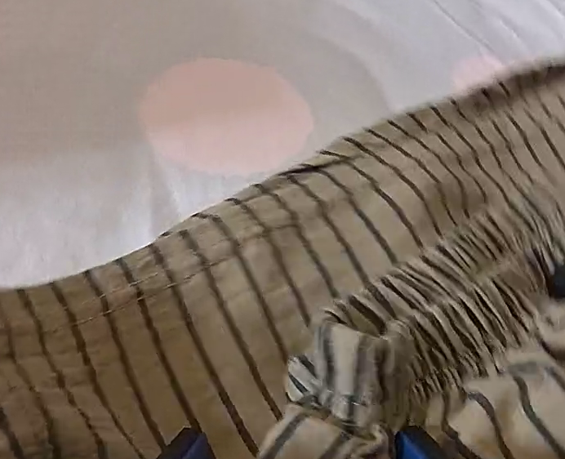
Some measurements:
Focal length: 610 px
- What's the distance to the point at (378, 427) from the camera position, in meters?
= 0.136
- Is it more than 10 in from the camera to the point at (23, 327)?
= no
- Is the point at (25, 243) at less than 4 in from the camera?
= no
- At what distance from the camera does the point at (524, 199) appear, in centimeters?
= 22.6
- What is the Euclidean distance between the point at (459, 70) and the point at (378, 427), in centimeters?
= 22.3
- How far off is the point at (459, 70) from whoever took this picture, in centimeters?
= 30.3
